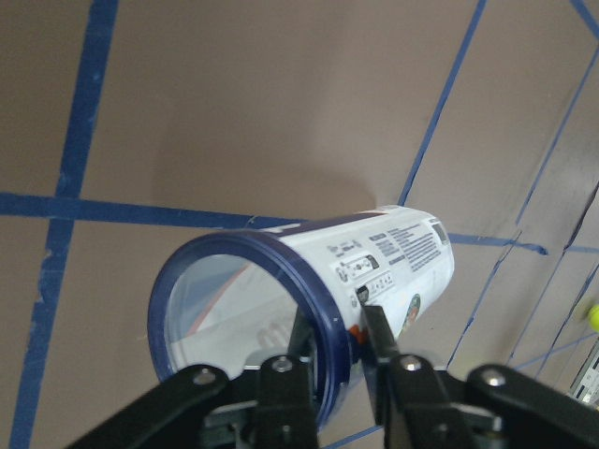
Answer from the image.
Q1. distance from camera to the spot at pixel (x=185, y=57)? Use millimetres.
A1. 198 mm.

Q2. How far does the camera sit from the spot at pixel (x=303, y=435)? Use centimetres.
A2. Estimated at 8.0 cm.

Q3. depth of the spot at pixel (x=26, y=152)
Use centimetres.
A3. I'd estimate 17.4 cm.

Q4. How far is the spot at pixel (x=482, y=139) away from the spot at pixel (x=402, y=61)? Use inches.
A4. ~5.7 in

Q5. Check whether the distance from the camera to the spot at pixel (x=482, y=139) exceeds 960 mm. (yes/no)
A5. No

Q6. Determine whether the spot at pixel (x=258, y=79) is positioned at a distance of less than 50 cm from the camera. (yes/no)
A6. Yes

